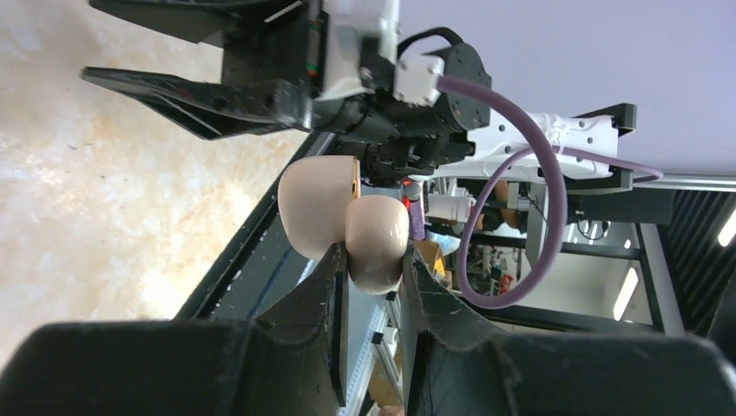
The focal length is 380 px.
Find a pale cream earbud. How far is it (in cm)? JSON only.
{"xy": [377, 227], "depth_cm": 12.1}
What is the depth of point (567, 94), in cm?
76.1
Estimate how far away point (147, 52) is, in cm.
31.7
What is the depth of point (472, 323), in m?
0.077
